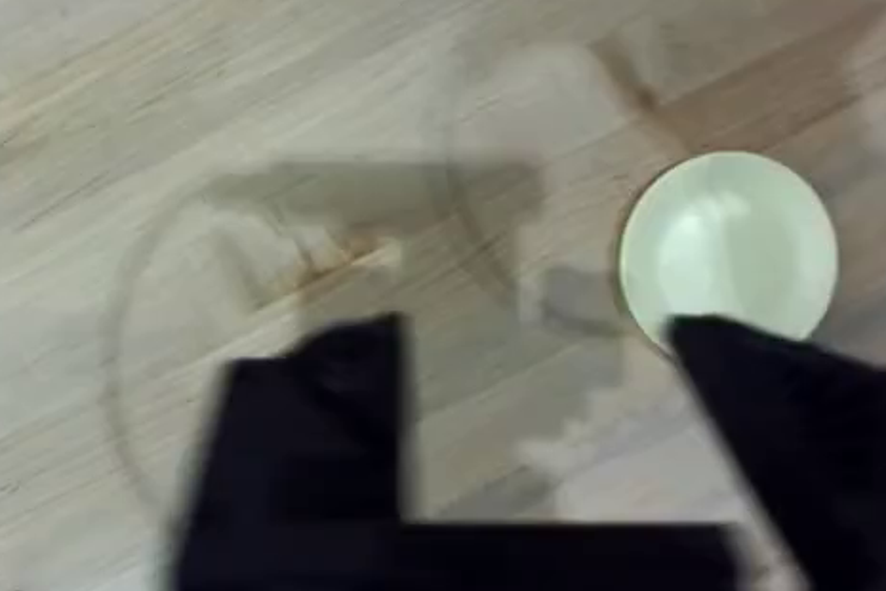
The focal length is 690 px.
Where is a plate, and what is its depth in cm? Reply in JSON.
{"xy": [730, 243], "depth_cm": 36.6}
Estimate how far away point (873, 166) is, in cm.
37.1
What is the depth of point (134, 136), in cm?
35.7
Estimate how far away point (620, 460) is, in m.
0.372
